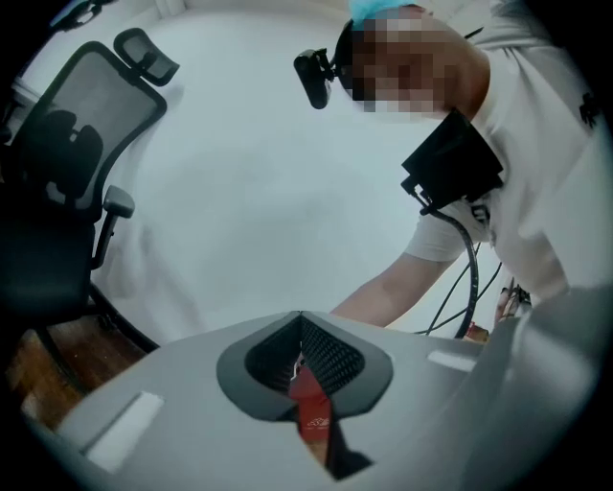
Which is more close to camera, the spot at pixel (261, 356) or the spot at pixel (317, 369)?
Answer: The spot at pixel (261, 356).
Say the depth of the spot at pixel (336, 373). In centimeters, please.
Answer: 6.8 centimeters.
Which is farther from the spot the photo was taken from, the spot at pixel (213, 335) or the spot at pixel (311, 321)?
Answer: The spot at pixel (311, 321).
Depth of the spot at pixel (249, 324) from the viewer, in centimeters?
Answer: 8.2 centimeters.
